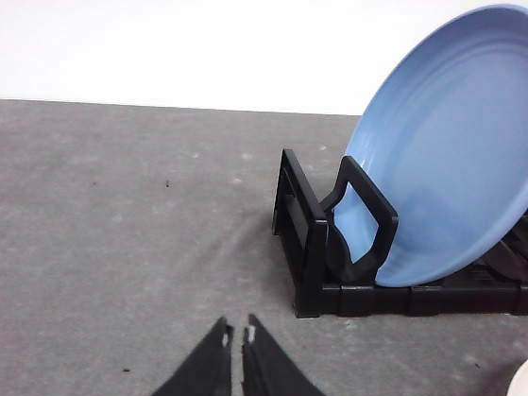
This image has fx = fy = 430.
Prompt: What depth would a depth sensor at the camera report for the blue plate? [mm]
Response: 322

